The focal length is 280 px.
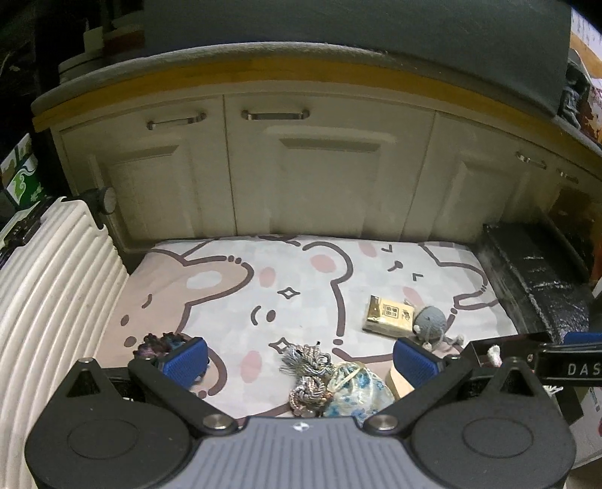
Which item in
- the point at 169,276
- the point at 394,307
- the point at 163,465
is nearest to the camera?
the point at 163,465

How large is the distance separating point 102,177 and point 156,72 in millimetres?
258

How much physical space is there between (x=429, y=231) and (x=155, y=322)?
56.4 cm

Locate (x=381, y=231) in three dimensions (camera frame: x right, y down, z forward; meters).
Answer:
(0.177, -0.080, 0.550)

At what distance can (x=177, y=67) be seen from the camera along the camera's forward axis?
0.286 m

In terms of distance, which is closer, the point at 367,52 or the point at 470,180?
the point at 367,52

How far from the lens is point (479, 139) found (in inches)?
15.14

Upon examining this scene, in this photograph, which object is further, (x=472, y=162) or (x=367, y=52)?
(x=472, y=162)

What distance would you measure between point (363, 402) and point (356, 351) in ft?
0.316

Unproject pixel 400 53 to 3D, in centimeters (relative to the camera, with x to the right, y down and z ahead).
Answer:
(14.4, -29.7, 27.1)

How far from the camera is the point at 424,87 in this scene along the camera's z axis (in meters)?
0.312

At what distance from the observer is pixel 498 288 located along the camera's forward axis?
0.447 metres

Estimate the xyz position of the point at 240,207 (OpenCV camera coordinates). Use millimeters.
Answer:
(-109, -120, 517)

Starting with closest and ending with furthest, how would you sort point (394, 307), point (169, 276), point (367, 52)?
point (367, 52) → point (394, 307) → point (169, 276)

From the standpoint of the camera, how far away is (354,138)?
1.359 feet

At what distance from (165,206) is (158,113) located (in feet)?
0.637

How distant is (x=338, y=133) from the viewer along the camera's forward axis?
410 mm

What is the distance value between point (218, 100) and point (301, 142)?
0.508ft

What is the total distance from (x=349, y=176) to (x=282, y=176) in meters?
0.120

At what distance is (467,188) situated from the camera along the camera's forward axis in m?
0.462

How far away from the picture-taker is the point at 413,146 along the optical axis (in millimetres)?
416

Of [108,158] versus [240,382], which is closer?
[240,382]

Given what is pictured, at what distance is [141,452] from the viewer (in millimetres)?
42
